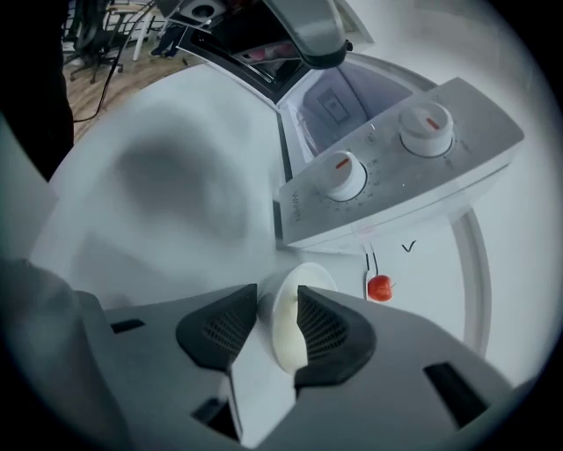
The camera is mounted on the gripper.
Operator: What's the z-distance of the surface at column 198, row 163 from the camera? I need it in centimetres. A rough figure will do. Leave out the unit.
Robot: 13
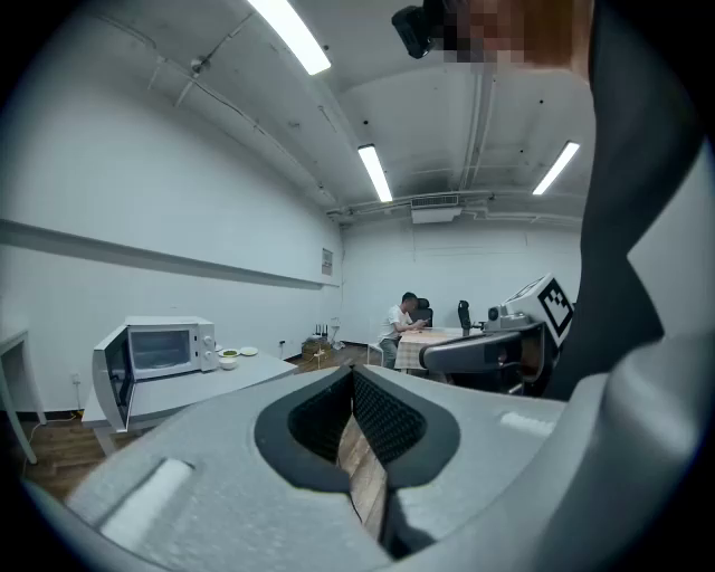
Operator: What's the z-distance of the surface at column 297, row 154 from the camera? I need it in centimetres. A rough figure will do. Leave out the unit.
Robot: 203
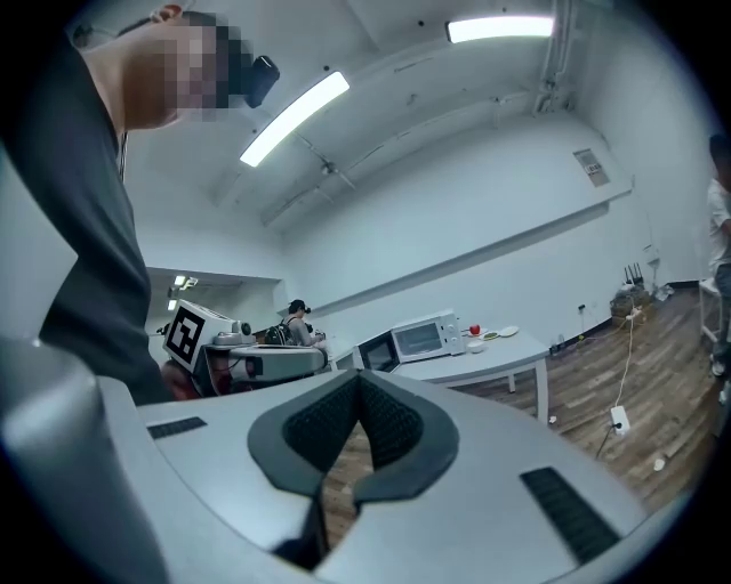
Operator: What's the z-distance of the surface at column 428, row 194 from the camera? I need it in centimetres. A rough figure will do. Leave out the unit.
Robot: 197
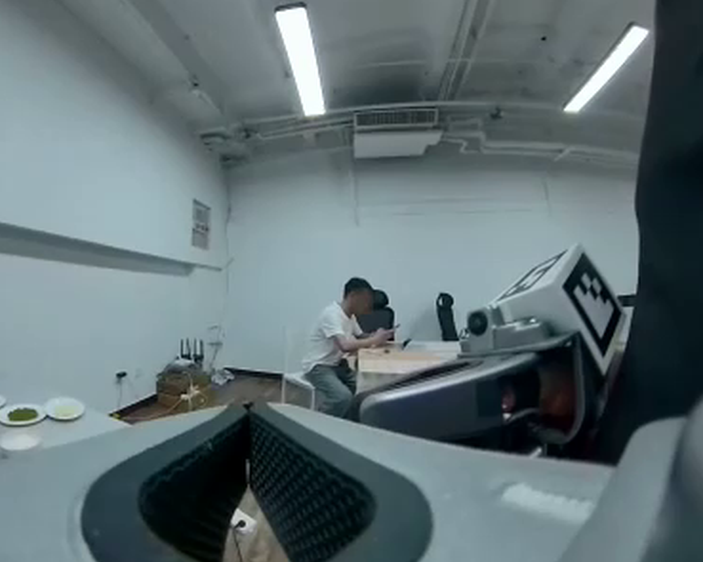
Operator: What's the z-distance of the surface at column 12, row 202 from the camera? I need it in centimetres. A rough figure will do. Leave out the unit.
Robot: 78
